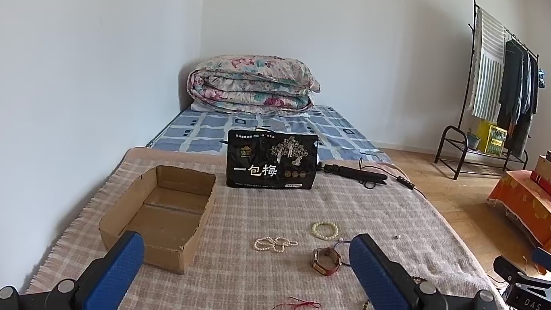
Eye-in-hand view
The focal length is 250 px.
Operator: Give the true size of the black snack bag along its longest axis. [mm]
Robot: Approximately 232 mm
Operator: Tell me the width of the black snack bag in the real world. [mm]
Robot: Approximately 146 mm
Operator: Which would the camera see as farther away: the brown cardboard box at (166,204) or the black snack bag?
Robot: The black snack bag
Operator: Say the depth of the clothes rack at (457,143). [mm]
Robot: Approximately 1541 mm
